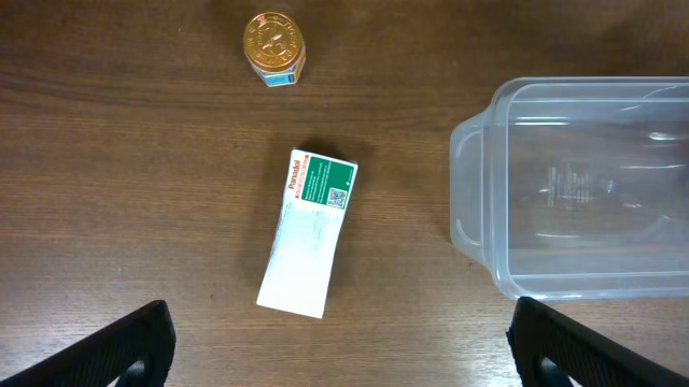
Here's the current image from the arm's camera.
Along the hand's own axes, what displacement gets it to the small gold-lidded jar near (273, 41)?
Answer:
Left by 4.9 cm, then up by 6.2 cm, then forward by 18.7 cm
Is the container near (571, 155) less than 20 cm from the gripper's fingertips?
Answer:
No
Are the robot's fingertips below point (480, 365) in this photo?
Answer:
No
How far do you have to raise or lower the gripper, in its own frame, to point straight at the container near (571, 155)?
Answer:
Down by 3.3 cm
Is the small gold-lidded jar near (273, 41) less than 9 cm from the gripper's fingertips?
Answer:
No
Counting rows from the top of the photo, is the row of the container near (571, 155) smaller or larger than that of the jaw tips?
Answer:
Smaller
